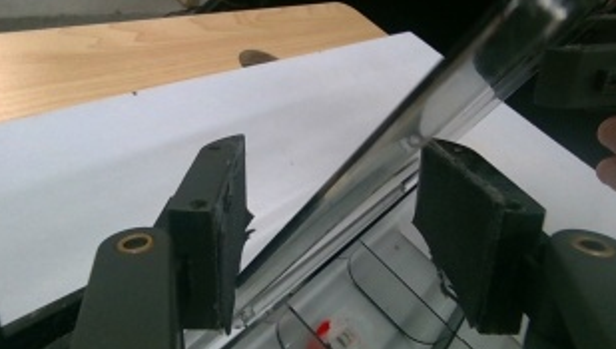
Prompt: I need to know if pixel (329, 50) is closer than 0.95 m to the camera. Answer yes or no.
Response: yes

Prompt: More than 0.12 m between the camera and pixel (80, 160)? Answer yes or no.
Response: yes

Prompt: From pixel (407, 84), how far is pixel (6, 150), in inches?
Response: 13.7 in

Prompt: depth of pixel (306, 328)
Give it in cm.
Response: 20.3 cm

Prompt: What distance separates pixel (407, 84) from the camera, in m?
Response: 0.436 m

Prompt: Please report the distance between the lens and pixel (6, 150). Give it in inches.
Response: 7.9 in

